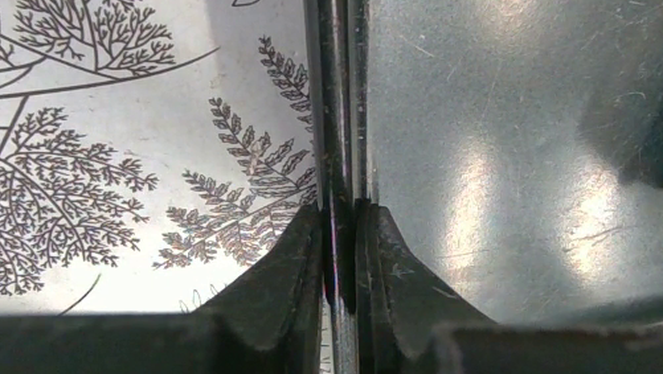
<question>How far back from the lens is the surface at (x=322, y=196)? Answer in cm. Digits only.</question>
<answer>14.6</answer>
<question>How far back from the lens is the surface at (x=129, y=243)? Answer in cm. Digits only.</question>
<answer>14.8</answer>
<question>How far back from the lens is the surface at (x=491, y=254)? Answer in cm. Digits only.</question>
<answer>18.0</answer>
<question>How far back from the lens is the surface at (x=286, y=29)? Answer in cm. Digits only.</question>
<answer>11.9</answer>
